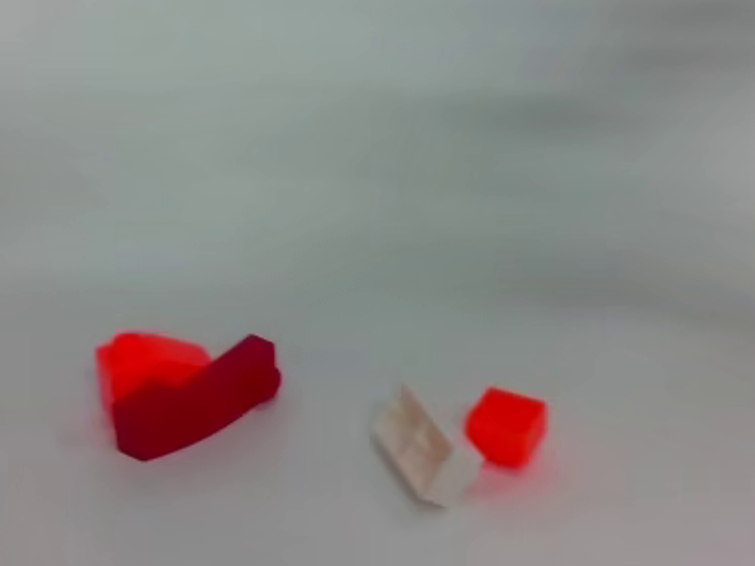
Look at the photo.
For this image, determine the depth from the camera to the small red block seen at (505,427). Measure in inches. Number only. 11.8
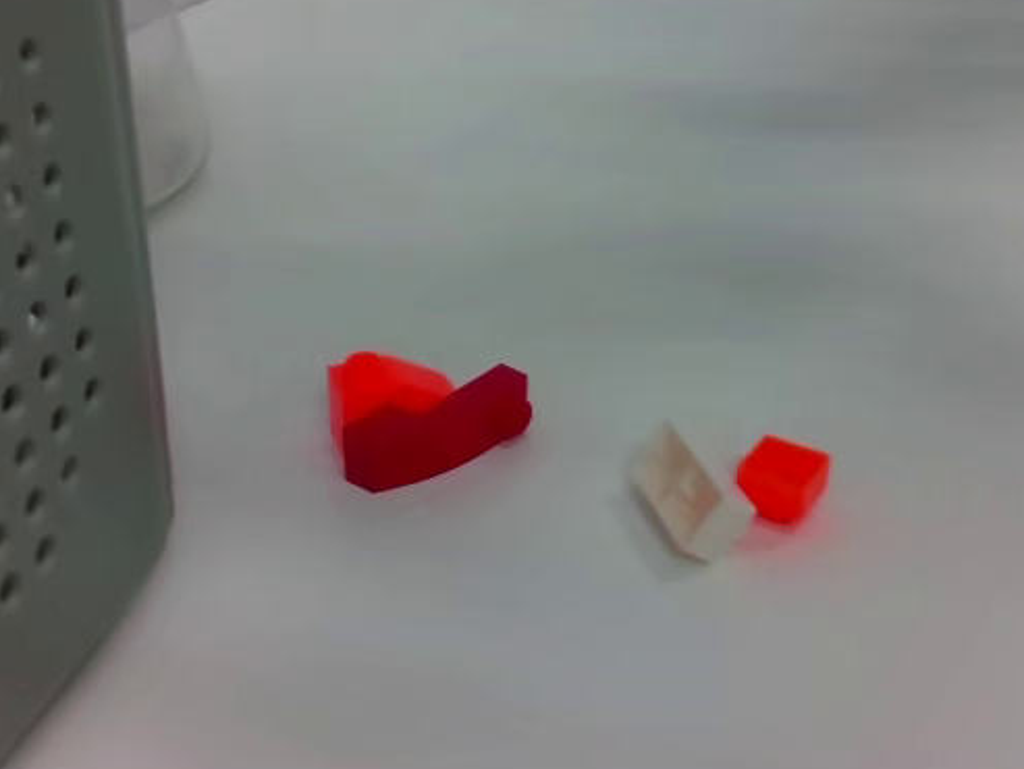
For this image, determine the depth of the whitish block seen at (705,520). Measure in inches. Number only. 10.6
